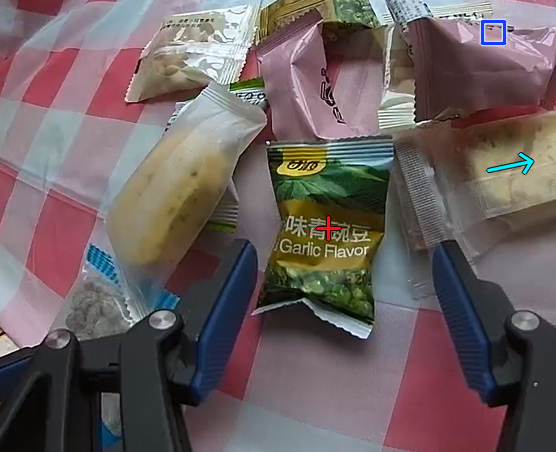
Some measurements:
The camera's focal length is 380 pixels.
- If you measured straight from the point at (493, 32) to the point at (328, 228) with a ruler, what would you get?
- About 9 centimetres, straight-line.
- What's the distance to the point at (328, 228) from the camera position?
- Looks like 13 centimetres.
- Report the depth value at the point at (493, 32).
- Roughly 11 centimetres.
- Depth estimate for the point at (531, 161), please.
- Its depth is about 12 centimetres.
